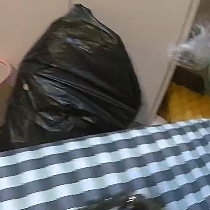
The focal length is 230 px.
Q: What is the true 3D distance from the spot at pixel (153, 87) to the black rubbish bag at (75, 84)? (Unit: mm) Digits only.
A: 278
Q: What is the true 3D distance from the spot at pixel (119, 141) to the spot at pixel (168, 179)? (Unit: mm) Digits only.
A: 54
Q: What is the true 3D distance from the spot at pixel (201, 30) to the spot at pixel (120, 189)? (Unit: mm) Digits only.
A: 656
